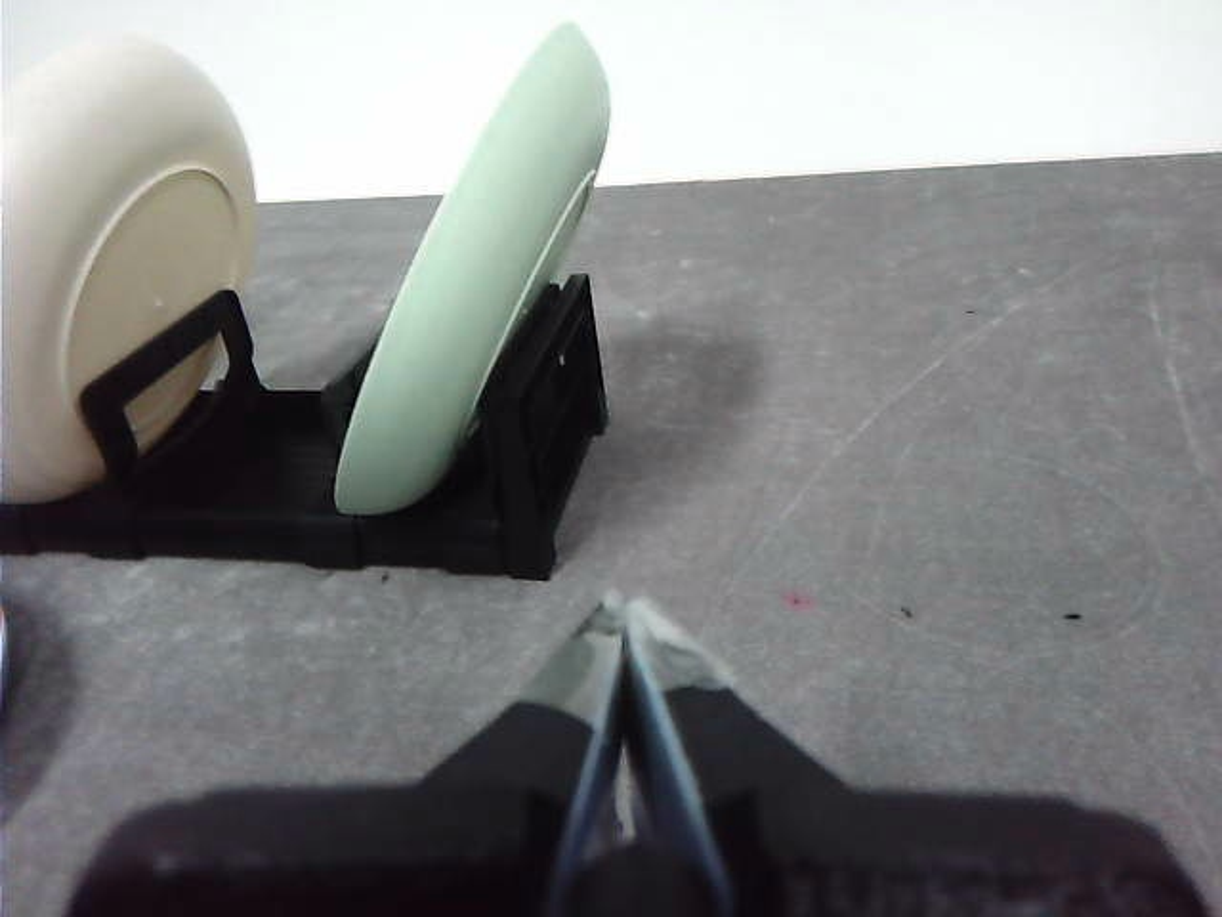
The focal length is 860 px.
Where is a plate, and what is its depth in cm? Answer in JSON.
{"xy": [499, 234], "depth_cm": 25.0}
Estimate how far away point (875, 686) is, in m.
0.27
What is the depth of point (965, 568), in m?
0.31
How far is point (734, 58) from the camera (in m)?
0.68
